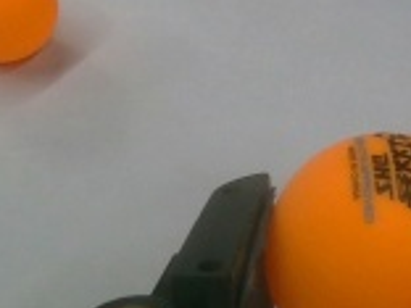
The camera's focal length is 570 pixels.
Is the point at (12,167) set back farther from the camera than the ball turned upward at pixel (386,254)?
Yes.
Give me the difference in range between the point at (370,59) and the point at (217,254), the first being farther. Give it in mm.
153 millimeters.
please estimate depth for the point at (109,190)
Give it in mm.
186 millimeters.
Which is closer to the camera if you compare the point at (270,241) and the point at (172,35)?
The point at (270,241).
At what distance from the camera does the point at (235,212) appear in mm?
87 millimeters.
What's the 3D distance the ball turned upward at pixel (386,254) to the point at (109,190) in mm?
132 millimeters.
